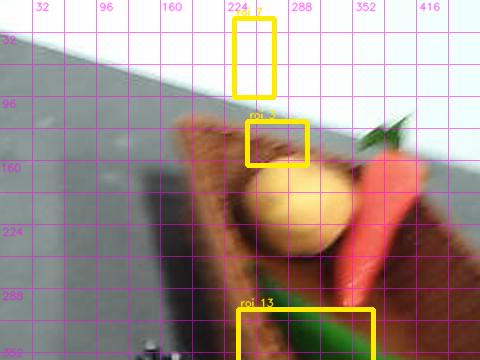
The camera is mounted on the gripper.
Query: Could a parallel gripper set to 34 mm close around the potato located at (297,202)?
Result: no
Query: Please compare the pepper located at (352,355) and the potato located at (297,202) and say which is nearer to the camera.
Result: Going with the pepper.
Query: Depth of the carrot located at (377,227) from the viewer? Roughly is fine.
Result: 488 mm.
